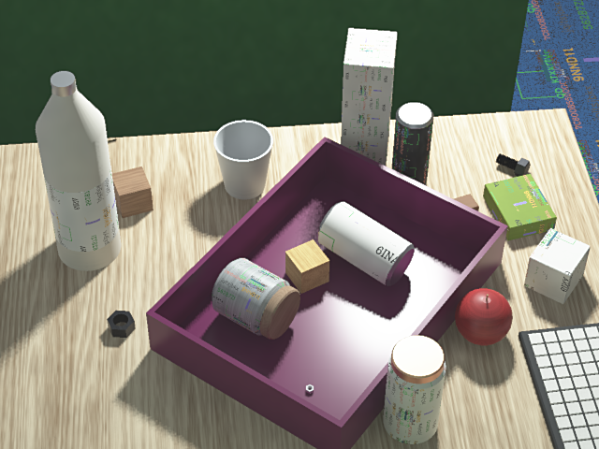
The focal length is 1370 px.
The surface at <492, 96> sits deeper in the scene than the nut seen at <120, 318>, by 0.68 m.
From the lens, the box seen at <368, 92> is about 1.89 m away.
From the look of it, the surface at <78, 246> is 1.85 m from the camera.
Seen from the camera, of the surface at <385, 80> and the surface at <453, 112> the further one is the surface at <453, 112>.
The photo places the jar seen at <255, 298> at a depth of 1.75 m.
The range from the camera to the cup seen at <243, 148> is 1.99 m.
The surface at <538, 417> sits 1.72 m from the camera.
